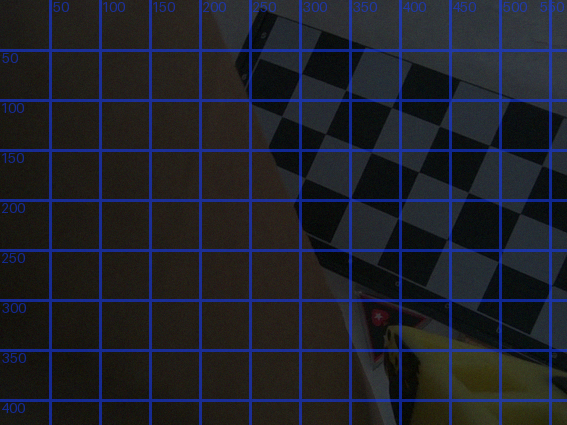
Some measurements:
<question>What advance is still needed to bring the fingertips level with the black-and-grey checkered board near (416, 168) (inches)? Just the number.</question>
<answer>7.5</answer>
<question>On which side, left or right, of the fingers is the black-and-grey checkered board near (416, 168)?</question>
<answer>right</answer>
